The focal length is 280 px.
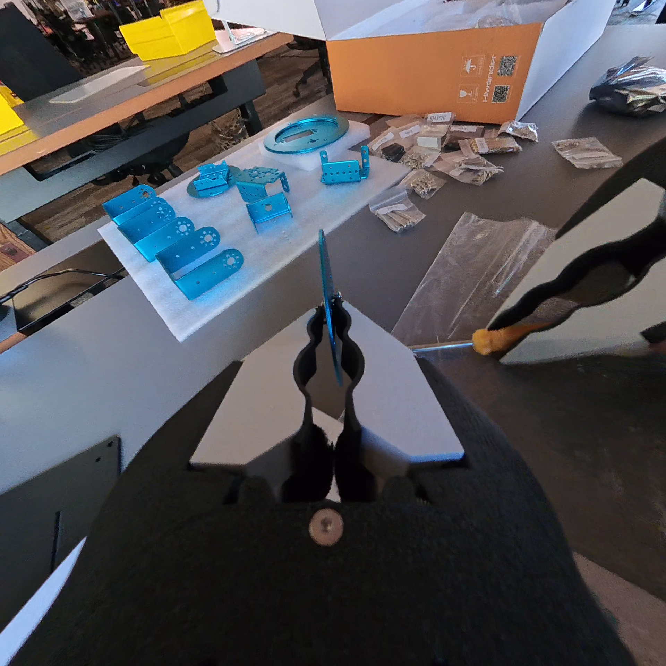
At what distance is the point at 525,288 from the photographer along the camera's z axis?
6.48 inches

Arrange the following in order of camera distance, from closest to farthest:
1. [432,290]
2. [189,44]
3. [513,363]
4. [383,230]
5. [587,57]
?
[513,363] → [432,290] → [383,230] → [587,57] → [189,44]

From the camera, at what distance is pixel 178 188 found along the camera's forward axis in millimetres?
407

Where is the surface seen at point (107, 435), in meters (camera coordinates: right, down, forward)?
(-0.165, 0.075, 0.205)

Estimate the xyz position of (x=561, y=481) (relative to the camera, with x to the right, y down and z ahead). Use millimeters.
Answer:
(116, 76, 142)

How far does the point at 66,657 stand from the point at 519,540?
72 mm

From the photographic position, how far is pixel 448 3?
473 millimetres

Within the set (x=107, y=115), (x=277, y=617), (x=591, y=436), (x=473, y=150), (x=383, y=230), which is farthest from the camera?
(x=107, y=115)

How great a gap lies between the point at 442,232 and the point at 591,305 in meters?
0.150

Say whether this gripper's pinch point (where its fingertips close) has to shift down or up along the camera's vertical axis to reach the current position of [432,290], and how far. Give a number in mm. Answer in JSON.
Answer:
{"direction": "up", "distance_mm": 20}

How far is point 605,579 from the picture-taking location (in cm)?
12.0

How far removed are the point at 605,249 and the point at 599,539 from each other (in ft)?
0.454

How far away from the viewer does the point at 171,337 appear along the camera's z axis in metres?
0.249

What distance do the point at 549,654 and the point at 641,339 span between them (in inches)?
5.42

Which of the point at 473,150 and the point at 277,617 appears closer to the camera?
the point at 277,617

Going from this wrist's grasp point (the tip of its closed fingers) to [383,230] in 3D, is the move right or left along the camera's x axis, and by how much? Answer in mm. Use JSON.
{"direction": "right", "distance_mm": 50}

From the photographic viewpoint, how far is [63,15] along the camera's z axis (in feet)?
14.186

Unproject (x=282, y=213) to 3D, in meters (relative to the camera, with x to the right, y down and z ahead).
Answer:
(-0.057, -0.134, 0.313)

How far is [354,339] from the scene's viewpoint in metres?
0.106

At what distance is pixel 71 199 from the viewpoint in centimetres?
248.5

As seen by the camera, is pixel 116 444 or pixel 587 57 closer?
pixel 116 444

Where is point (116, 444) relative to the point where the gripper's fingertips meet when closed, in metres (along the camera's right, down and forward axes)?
(-0.153, 0.093, 0.045)

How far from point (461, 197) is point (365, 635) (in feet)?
1.084

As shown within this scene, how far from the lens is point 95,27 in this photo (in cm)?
440.7

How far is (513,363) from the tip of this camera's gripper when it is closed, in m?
0.125

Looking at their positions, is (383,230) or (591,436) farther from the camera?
(383,230)

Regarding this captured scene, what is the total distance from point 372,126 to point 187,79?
79.8 centimetres
